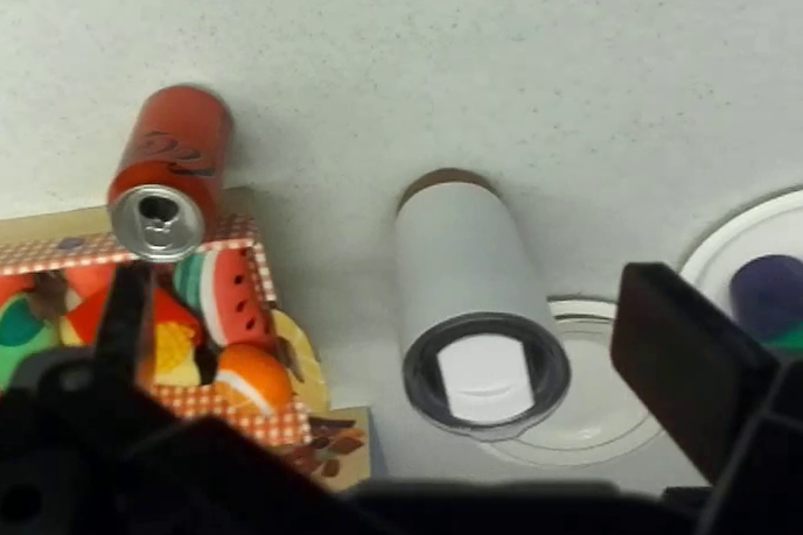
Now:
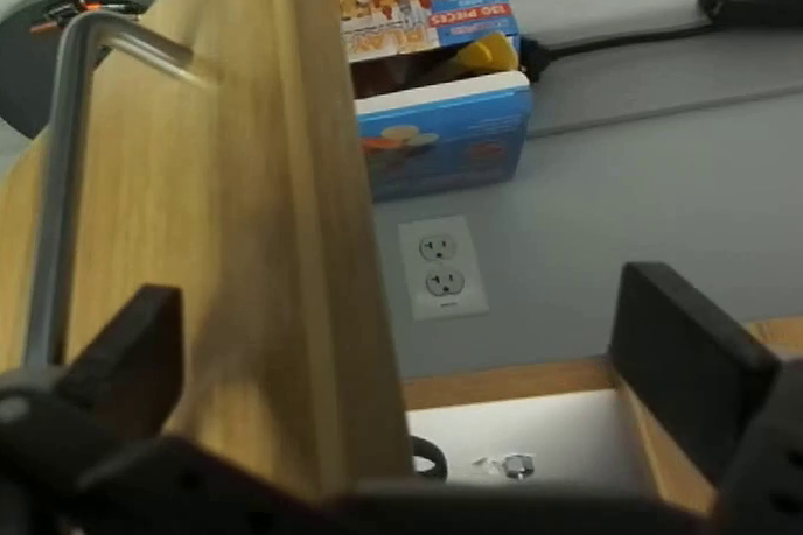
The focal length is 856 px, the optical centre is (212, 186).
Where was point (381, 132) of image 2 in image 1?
out of view
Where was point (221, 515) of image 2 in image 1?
on the gripper
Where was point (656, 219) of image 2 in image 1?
out of view
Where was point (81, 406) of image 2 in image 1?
on the gripper
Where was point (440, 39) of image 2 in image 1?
out of view
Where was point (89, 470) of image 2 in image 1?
on the gripper
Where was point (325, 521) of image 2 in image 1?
on the gripper
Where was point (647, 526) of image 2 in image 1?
on the gripper
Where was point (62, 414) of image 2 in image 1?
on the gripper
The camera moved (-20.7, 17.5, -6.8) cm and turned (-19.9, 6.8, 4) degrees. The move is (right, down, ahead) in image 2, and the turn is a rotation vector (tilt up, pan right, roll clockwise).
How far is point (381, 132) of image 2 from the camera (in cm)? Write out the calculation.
Same point in image 1: out of view, so can't triangulate
Depth ≈ 73.8 cm
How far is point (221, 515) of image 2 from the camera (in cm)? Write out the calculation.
Same point in image 1: it moves with the camera, so can't triangulate
Depth ≈ 8.5 cm
